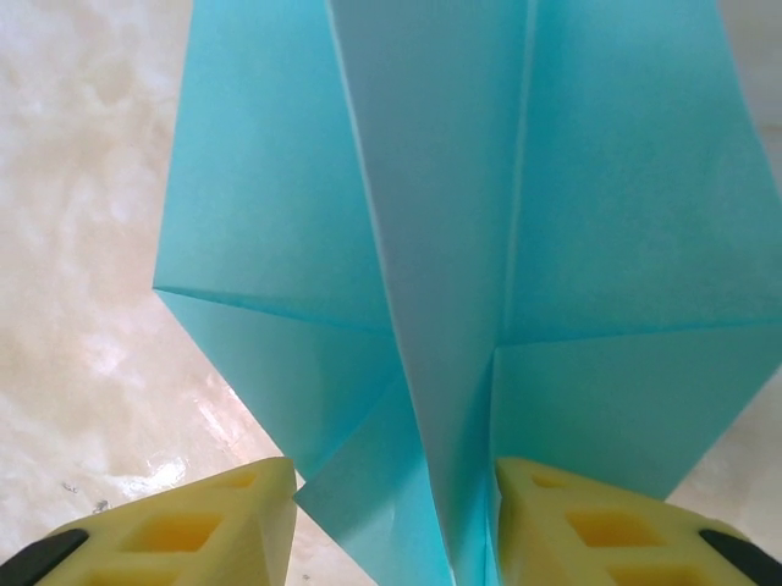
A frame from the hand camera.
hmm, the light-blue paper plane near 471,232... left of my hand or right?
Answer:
Right
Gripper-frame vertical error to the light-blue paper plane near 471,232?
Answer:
Up by 4.3 centimetres
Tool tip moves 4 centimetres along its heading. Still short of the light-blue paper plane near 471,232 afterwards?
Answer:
No
